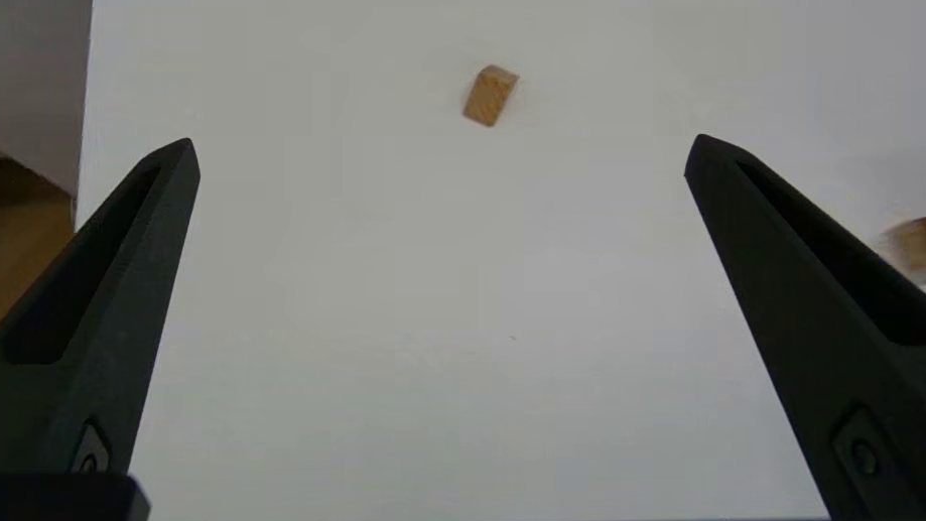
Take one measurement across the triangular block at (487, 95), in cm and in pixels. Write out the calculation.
True size ≈ 4.2 cm
Edge pixels: (475, 121), (501, 69)
Size in the image = √((501 − 475)² + (121 − 69)²) = 58 px
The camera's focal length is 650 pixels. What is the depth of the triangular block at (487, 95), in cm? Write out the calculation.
Distance = focal length × true size / size in the image = 650 × 4.2 / 58 = 47.1 cm
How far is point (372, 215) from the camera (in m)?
0.462
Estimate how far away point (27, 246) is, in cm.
124.2
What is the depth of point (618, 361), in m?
0.424
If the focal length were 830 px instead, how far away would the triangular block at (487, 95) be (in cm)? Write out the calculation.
Distance = focal length × true size / size in the image = 830 × 4.2 / 58 = 60.1 cm
